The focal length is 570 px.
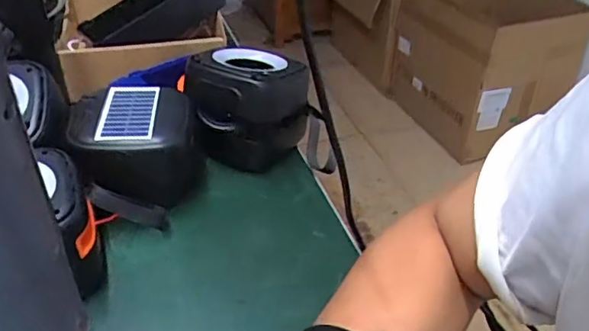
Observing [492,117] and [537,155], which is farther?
[492,117]

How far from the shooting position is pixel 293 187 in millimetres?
561

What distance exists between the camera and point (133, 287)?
453 mm

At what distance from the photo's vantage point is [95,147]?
468mm

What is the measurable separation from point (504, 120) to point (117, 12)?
4.143 ft

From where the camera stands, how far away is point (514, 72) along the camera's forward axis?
1502 millimetres

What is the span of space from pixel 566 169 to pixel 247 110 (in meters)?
0.315

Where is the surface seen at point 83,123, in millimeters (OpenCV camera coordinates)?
(-180, -36, 483)

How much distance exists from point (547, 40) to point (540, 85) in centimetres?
11.7

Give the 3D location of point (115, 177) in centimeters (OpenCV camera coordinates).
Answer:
(-15.6, 1.0, 49.4)

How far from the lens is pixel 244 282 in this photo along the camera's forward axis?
463 millimetres

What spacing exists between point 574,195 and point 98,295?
0.347 m

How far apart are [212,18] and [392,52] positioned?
47.31 inches

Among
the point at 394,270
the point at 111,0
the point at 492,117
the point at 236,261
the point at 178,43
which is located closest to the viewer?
the point at 394,270

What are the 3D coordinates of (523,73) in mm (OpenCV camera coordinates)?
(612, -246, 1512)

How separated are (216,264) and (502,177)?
253 millimetres

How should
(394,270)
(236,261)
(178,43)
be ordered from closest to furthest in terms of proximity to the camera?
(394,270) → (236,261) → (178,43)

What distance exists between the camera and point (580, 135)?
26.6cm

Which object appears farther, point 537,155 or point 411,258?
point 411,258

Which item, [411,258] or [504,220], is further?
[411,258]

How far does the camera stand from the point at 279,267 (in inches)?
18.72

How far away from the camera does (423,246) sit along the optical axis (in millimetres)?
366

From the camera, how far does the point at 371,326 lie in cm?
34.4
